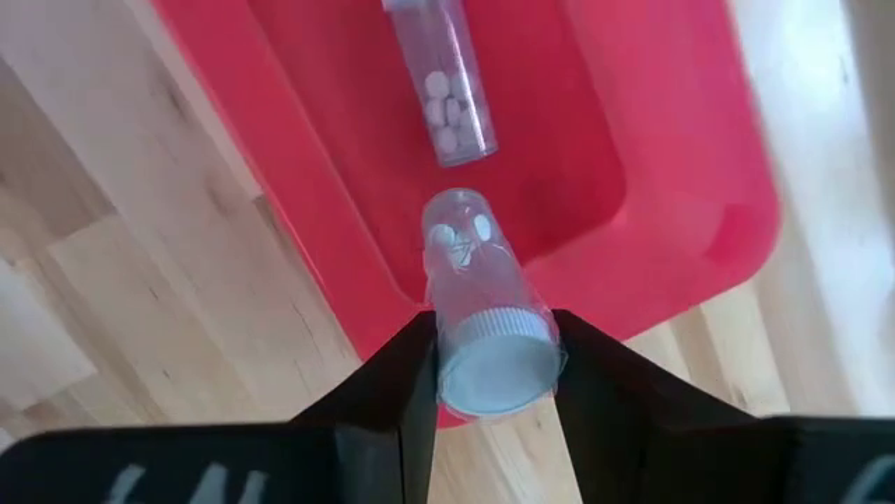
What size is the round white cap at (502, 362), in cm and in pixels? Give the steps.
Physical span ≈ 2.4 cm
Edges: (441, 362), (561, 362)
Span in the image = 561 − 441 = 120 px
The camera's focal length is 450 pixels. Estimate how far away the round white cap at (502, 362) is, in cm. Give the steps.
Distance from the camera = focal length × physical span / span in the image = 450 × 2.4 / 120 = 9.0 cm
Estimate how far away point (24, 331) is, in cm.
17.0
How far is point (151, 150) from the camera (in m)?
0.162
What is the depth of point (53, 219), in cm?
16.2
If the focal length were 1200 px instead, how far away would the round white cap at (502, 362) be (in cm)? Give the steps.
Distance from the camera = focal length × physical span / span in the image = 1200 × 2.4 / 120 = 24.0 cm
